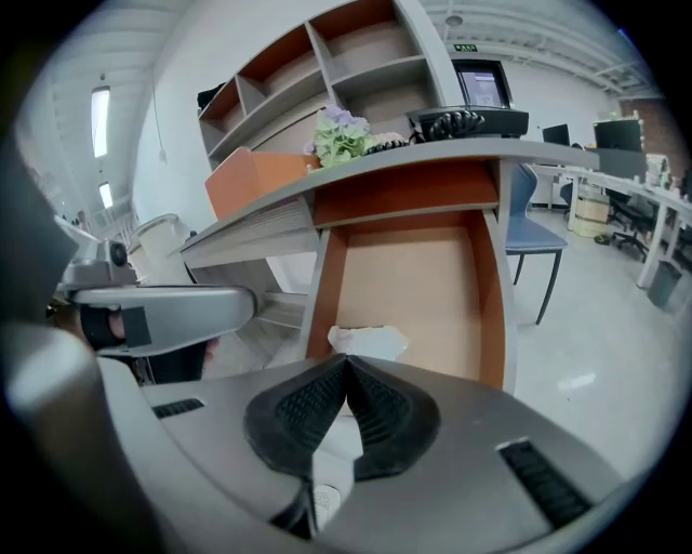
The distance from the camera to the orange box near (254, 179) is 7.4 inches.
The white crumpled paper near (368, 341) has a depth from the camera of 7.0 inches.
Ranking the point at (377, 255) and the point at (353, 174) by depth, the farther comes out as the point at (377, 255).
